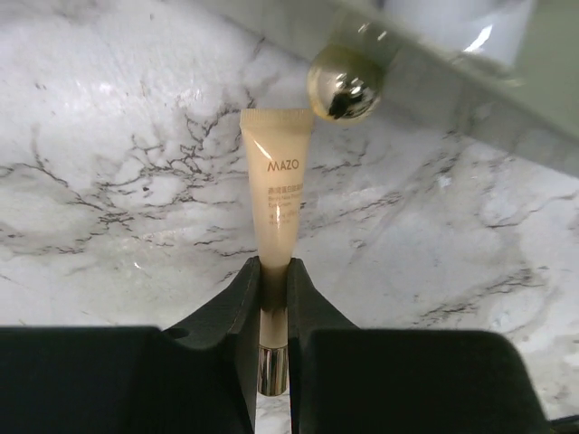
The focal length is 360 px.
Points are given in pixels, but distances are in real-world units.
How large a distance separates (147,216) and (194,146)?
40 mm

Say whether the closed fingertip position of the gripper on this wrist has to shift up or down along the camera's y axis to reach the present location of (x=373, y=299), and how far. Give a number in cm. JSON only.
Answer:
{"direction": "down", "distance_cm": 2.4}

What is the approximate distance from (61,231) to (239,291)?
10.8 centimetres

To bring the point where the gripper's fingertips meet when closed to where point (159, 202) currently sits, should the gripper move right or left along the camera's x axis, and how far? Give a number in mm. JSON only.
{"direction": "left", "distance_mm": 54}

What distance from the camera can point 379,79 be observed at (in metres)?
0.10

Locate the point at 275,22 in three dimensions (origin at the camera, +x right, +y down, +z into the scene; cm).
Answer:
(-0.7, -8.3, 14.6)

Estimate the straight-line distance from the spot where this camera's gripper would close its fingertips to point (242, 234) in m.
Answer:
0.03

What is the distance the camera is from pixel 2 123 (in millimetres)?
145

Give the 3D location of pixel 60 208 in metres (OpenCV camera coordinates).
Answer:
(-0.105, -0.006, 0.158)

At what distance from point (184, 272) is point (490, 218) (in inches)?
6.32

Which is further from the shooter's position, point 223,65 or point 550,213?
point 550,213

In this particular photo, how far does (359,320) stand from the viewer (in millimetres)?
195

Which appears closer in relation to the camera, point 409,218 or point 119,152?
point 119,152

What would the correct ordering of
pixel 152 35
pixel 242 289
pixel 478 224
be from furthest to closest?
pixel 478 224, pixel 152 35, pixel 242 289

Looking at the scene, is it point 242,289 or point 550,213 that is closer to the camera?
point 242,289

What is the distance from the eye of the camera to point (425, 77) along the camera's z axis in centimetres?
15.7

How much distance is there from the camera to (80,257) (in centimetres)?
16.6

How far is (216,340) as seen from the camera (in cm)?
6.5

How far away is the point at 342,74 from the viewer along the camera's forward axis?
0.10 m

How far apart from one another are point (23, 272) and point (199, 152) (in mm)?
101

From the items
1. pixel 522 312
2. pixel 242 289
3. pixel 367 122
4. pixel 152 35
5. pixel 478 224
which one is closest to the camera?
pixel 242 289

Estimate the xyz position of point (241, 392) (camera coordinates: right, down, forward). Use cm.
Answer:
(-1.1, 3.6, 7.4)

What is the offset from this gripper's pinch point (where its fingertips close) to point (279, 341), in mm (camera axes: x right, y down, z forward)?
(1, 28, -11)

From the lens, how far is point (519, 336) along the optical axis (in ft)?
0.70

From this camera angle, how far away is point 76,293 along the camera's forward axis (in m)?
0.17

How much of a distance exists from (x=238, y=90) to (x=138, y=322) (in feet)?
0.41

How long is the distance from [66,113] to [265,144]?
0.09 m
